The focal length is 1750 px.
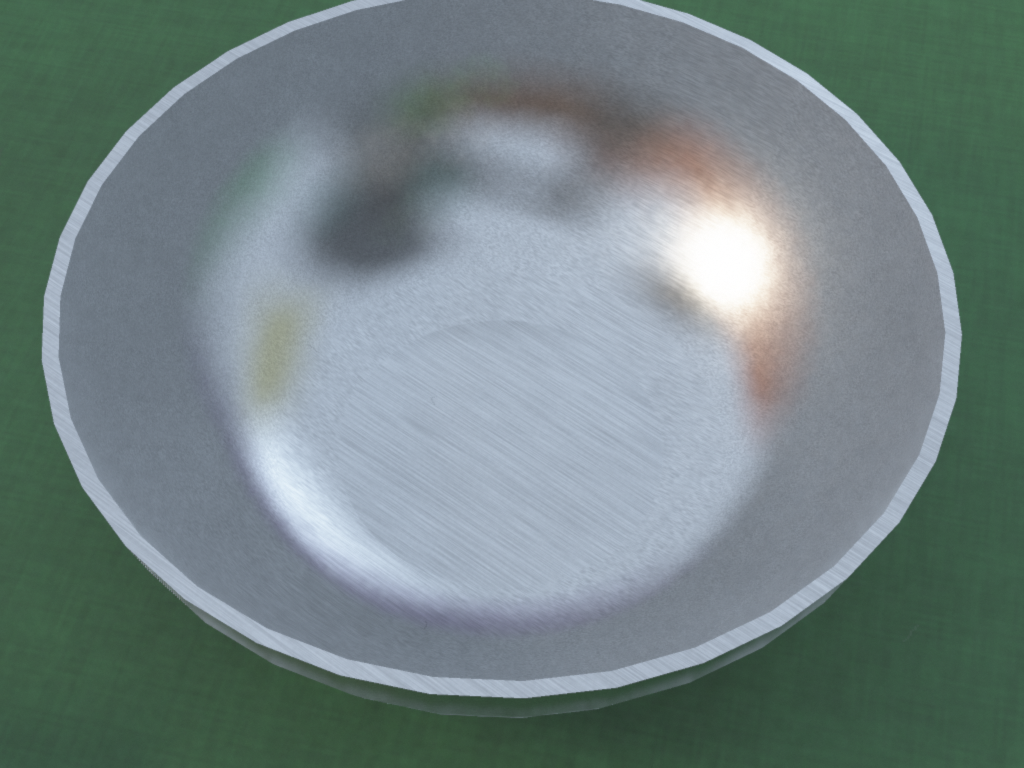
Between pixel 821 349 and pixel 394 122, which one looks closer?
pixel 821 349

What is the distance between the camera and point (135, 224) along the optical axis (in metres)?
0.35

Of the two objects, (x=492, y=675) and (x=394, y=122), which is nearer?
(x=492, y=675)

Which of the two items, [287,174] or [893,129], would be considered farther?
[893,129]

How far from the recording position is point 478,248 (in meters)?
0.40

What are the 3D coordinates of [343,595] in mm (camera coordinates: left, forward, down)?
(33, 344, 42)

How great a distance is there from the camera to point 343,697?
0.34 m

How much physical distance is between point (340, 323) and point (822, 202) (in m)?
0.11

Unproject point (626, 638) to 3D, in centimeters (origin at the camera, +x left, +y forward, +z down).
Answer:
(-2.2, 33.3, 4.9)

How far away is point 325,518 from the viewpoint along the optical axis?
1.174 feet

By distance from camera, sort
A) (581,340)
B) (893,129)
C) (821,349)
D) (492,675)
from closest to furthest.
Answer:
(492,675), (821,349), (581,340), (893,129)

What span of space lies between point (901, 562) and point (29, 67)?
9.79 inches

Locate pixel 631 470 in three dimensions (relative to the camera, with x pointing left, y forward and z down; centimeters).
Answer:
(-2.5, 36.7, 1.8)

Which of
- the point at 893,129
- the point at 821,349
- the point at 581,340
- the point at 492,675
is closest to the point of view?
the point at 492,675

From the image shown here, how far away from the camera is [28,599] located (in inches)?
13.85

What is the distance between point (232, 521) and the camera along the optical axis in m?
0.34

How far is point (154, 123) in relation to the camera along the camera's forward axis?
1.156 ft

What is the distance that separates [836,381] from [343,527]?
10.5 cm

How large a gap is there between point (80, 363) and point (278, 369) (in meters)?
0.06

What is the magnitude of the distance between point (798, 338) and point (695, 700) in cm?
8.0

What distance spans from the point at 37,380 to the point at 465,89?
4.50 inches

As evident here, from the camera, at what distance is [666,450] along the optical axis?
37.0 centimetres

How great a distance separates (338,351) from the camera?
383mm
